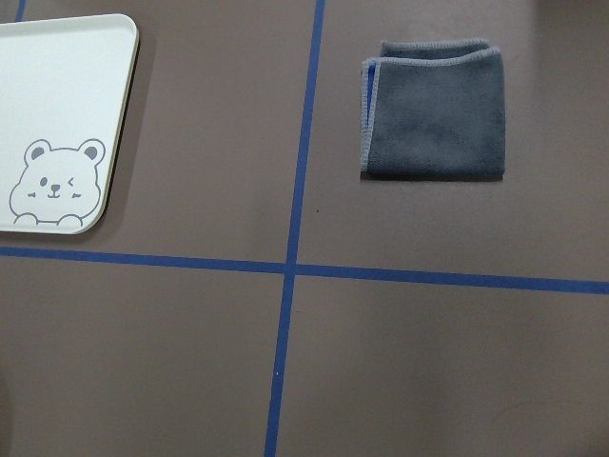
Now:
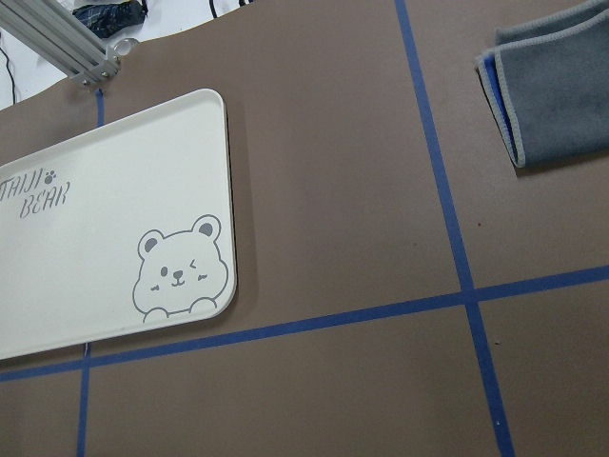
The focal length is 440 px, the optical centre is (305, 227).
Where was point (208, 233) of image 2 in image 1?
[92, 157]
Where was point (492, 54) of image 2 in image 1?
[374, 63]
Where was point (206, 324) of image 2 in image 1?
[69, 239]
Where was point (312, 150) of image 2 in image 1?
[204, 105]
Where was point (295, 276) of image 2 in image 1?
[157, 216]
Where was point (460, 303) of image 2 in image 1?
[281, 272]
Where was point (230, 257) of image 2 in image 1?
[105, 184]
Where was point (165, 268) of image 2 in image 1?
[45, 179]
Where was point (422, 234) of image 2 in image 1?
[270, 207]
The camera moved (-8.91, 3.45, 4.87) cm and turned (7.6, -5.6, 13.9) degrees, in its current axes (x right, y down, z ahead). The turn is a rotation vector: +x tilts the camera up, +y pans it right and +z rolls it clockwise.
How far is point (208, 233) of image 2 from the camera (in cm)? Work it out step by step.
In image 1: (92, 157)
Lens distortion: small
Corrected for the turn = (92, 157) rotated by (-7.6, 5.6, -13.9) degrees = (140, 263)
Parallax in x = 140 - 208 = -68 px
Pixels from centre = 140 - 305 = -165 px
Depth = (focal length × move right - pixels from centre × move ahead) / parallax = (440 × (-8.91) - (-165) × 4.87) / (-68) = (-3920.4 - (-803.55)) / (-68) = -3116.85 / (-68) = 45.8 cm
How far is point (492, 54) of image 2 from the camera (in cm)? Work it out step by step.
In image 1: (374, 63)
Lens distortion: small
Corrected for the turn = (374, 63) rotated by (-7.6, 5.6, -13.9) degrees = (381, 108)
Parallax in x = 381 - 492 = -111 px
Pixels from centre = 381 - 305 = 76 px
Depth = (focal length × move right - pixels from centre × move ahead) / parallax = (440 × (-8.91) - 76 × 4.87) / (-111) = (-3920.4 - 370.12) / (-111) = -4290.52 / (-111) = 38.7 cm
